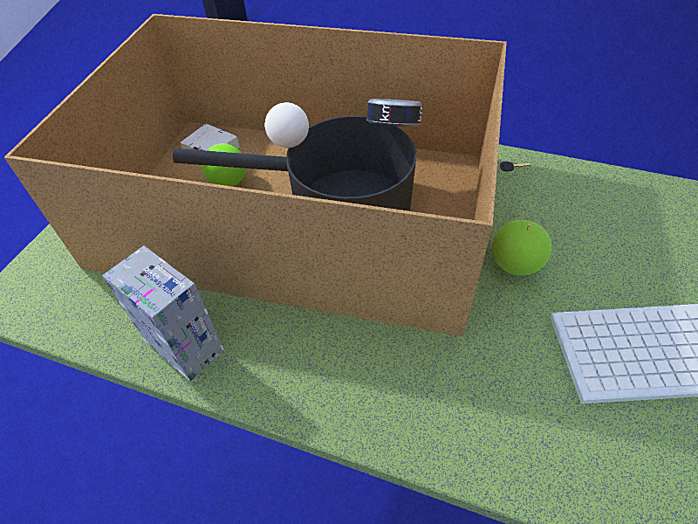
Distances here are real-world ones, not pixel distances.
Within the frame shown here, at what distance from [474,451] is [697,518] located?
0.24m

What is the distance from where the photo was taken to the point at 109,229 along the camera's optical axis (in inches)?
27.71

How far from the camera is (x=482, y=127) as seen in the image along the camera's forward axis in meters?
0.90

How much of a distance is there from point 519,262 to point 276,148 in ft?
1.68

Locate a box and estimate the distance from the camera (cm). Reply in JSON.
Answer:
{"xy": [166, 311], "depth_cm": 56.8}

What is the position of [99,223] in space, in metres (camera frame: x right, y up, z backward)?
(-0.342, 0.053, -0.698)

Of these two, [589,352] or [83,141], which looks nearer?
[589,352]

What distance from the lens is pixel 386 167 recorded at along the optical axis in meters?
0.89

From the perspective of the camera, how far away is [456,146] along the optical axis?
0.94 metres

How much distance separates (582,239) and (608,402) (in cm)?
27.8

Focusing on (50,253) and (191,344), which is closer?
(191,344)

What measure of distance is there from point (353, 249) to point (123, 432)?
1333 millimetres

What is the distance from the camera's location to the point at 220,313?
74.0 cm

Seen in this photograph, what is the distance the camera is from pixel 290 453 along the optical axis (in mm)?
1537

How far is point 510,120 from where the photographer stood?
257.7 centimetres

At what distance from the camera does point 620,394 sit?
0.63 meters

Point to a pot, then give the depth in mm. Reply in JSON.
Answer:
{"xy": [336, 162], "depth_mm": 907}

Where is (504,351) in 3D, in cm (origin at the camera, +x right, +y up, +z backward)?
(21.0, -12.1, -68.6)

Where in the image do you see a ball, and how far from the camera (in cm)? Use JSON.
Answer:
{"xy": [286, 125], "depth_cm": 74.5}

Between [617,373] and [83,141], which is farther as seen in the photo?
[83,141]

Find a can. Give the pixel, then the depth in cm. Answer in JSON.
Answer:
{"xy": [394, 113], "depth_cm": 75.0}
